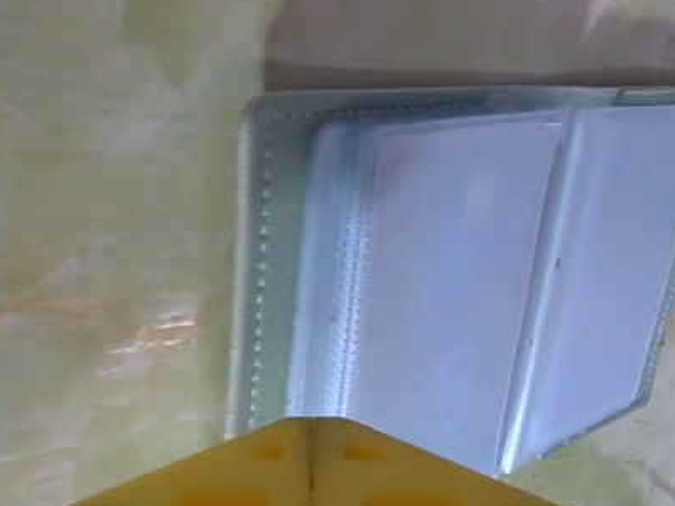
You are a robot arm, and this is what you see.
In this image, the depth of the spot at column 655, row 142 is roughly 169 mm.
The segment joining the spot at column 591, row 132 and the spot at column 667, row 436 has a length of 172 mm.
Out of the spot at column 208, row 430 and the spot at column 591, row 132, closest to the camera is the spot at column 208, row 430.
The picture puts the spot at column 556, row 68 at a depth of 148 mm.
The distance between the camera and the spot at column 667, row 436 comes out to 269 mm.
